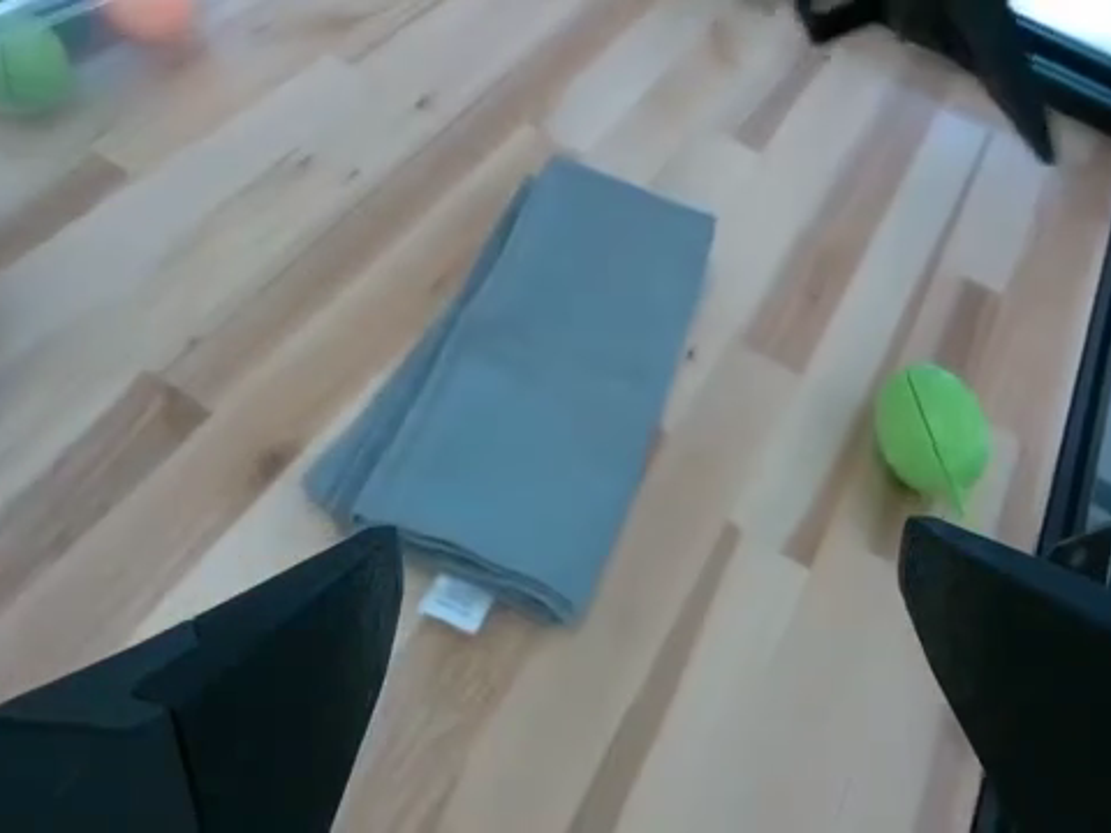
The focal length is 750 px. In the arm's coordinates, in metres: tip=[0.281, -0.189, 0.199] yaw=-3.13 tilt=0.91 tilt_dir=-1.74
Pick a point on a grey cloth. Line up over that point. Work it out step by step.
Grey cloth: at (526, 463)
Spot straight below the gripper: (482, 751)
Gap right in the picture ≈ 0.010 m
Gap up in the picture ≈ 0.115 m
Picture right, in the arm's axes = (cos(yaw), sin(yaw)) = (cos(-3.13), sin(-3.13)) = (-1.000, -0.012)
Picture up, in the arm's axes = (-sin(yaw), cos(yaw)) = (0.012, -1.000)
Move = gap right × picture right + gap up × picture up = 0.010 × (-1.000, -0.012) + 0.115 × (0.012, -1.000) = (-0.009, -0.115) m
Target = tip + move = (0.281, -0.189) + (-0.009, -0.115) = (0.272, -0.304) m
Length of the move = √((-0.009)² + (-0.115)²) = 0.115 m
Lined up before moving (within 0.02 m)? 0.115 ≥ 0.02, so no
